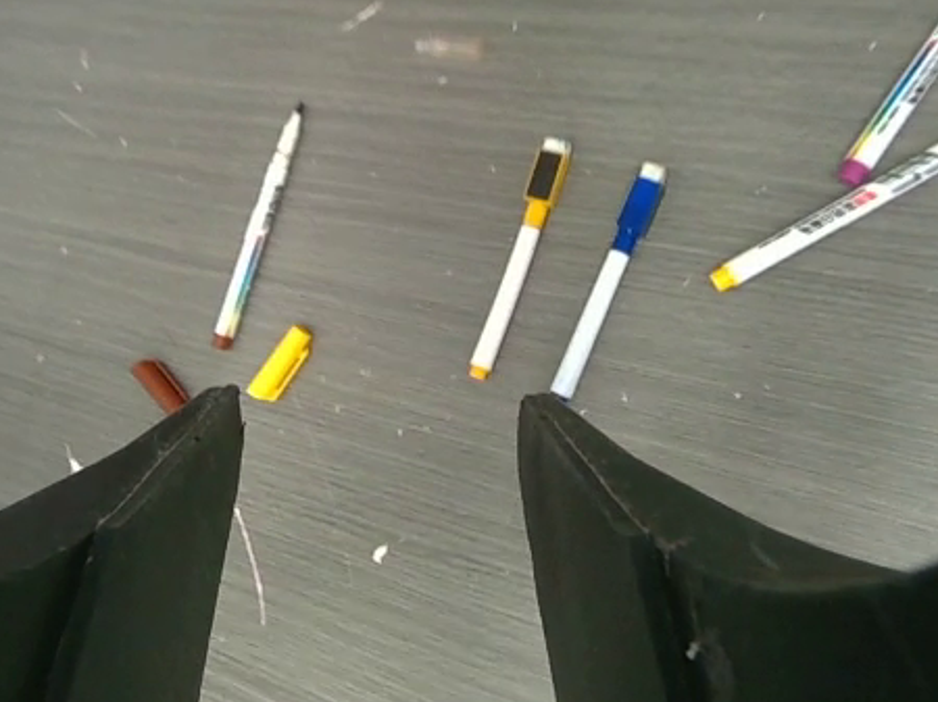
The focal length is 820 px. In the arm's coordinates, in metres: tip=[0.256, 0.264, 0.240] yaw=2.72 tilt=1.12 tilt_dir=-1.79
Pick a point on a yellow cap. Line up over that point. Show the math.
Yellow cap: at (290, 353)
Where the gripper would land: (590, 450)
Gap right in the image ≈ -0.140 m
Gap up in the image ≈ 0.049 m
Image right, in the arm's axes = (cos(yaw), sin(yaw)) = (cos(2.72), sin(2.72)) = (-0.912, 0.409)
Image up, in the arm's axes = (-sin(yaw), cos(yaw)) = (-0.409, -0.912)
Move = gap right × image right + gap up × image up = -0.140 × (-0.912, 0.409) + 0.049 × (-0.409, -0.912) = (0.108, -0.102) m
Target = tip + move = (0.256, 0.264) + (0.108, -0.102) = (0.364, 0.162) m
Distance to move = √(0.108² + (-0.102)²) = 0.149 m
Lined up to begin with (within 0.02 m)? 0.149 ≥ 0.02, so no
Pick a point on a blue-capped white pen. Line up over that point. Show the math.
Blue-capped white pen: at (647, 190)
Where the gripper would land: (590, 450)
Gap right in the image ≈ 0.032 m
Gap up in the image ≈ 0.107 m
Image right, in the arm's axes = (cos(yaw), sin(yaw)) = (cos(2.72), sin(2.72)) = (-0.912, 0.409)
Image up, in the arm's axes = (-sin(yaw), cos(yaw)) = (-0.409, -0.912)
Move = gap right × image right + gap up × image up = 0.032 × (-0.912, 0.409) + 0.107 × (-0.409, -0.912) = (-0.073, -0.084) m
Target = tip + move = (0.256, 0.264) + (-0.073, -0.084) = (0.183, 0.180) m
Distance to move = √((-0.073)² + (-0.084)²) = 0.111 m
Lined up to begin with (within 0.02 m)? 0.111 ≥ 0.02, so no
